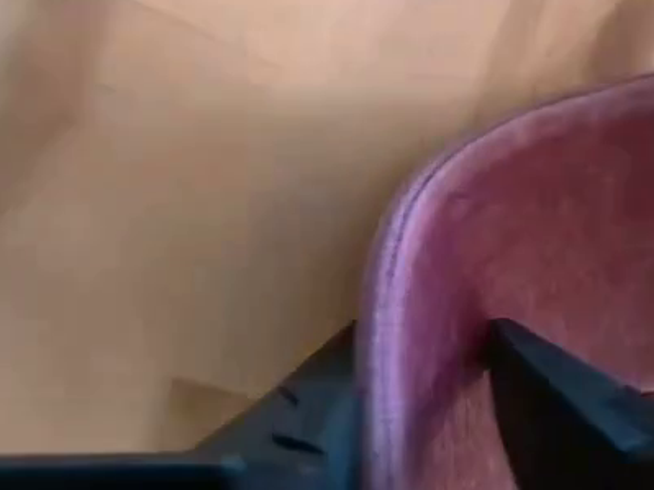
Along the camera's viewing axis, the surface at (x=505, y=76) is 10.7 centimeters out.
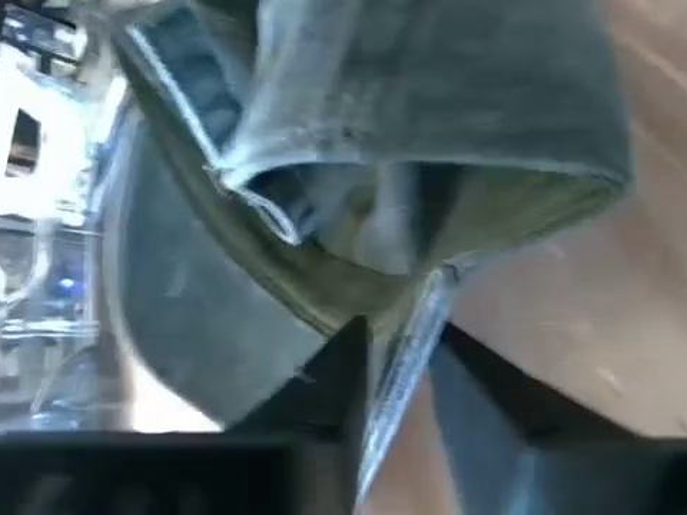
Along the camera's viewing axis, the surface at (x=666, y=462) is 3.5 centimeters out.
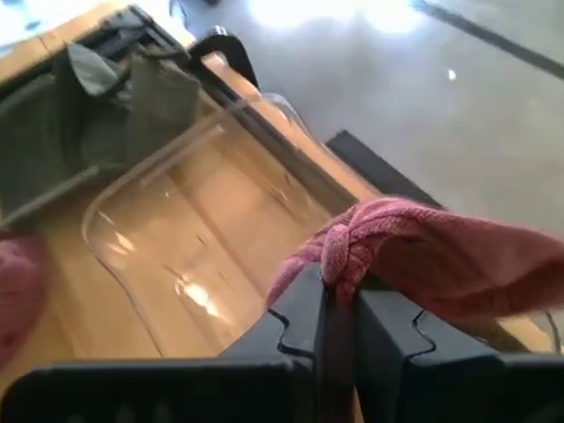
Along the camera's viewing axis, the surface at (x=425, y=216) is 10.5 centimeters out.
